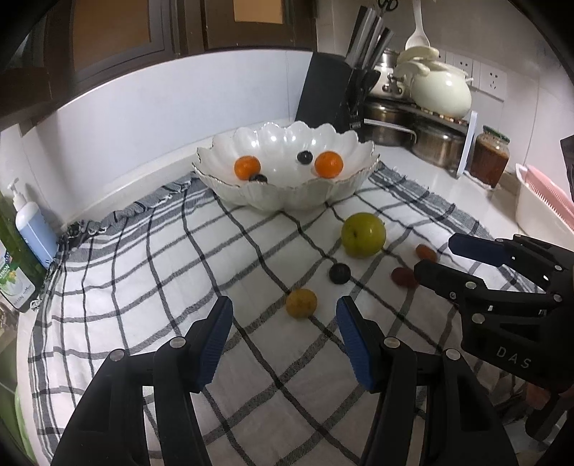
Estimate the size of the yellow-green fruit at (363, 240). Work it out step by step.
True size ≈ 4.6 cm
Endpoints: (363, 212), (363, 257)
Size in the image = 257 - 212 = 45 px
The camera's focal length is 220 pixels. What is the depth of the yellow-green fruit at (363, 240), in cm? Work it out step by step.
Distance = focal length * true size / size in the image = 220 * 4.6 / 45 = 22.5 cm
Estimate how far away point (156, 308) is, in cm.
19.4
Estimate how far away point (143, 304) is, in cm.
19.7
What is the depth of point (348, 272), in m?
0.208
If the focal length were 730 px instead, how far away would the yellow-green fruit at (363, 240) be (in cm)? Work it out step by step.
Distance = focal length * true size / size in the image = 730 * 4.6 / 45 = 74.6 cm
